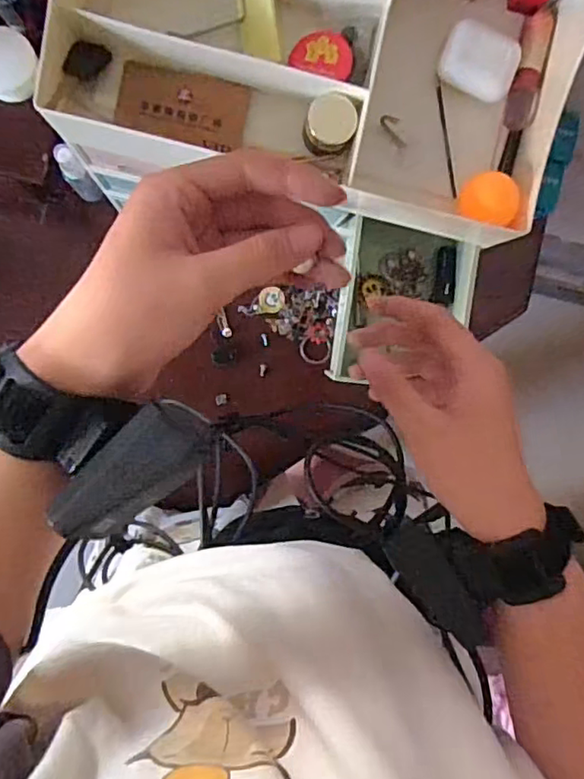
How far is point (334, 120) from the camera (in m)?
0.374
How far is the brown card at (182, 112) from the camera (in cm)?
39.9
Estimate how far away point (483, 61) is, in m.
0.393
